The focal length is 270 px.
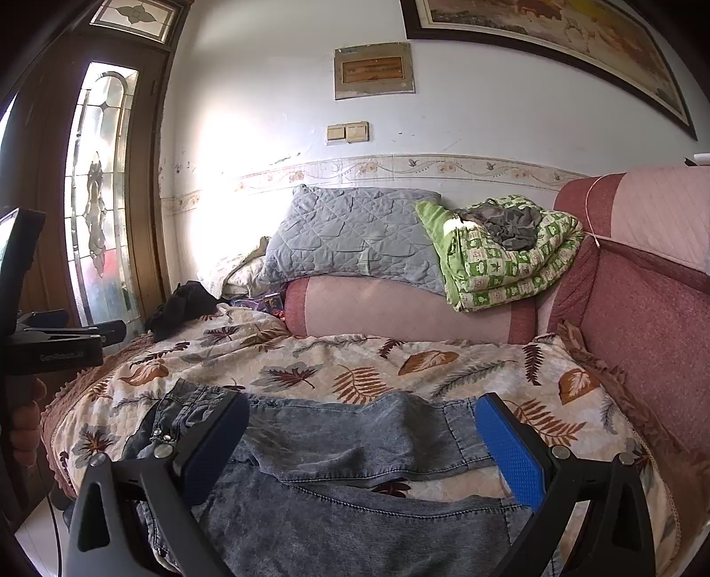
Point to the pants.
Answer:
[346, 448]

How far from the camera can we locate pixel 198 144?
3.357 ft

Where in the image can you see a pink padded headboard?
[644,311]

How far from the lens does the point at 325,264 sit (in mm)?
798

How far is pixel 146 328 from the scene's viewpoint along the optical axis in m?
0.74

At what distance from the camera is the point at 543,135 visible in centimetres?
71.9

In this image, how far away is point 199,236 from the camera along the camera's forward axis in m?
1.18

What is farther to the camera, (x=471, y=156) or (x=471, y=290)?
(x=471, y=156)

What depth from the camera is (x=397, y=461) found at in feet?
1.07

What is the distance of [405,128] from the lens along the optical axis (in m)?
0.85

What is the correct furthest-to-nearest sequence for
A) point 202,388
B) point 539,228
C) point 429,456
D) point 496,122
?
1. point 496,122
2. point 539,228
3. point 202,388
4. point 429,456

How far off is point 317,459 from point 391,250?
1.848 feet

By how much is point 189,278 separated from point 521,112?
1.77 m

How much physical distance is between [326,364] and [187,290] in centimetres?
64.2

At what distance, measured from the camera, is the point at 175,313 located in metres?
0.81

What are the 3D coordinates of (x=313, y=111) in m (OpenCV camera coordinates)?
(-0.194, -0.835, 0.890)

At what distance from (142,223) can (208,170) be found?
1.439 feet

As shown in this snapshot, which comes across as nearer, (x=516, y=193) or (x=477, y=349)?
(x=477, y=349)

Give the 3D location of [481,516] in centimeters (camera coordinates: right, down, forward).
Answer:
(14.2, 23.7, 22.8)
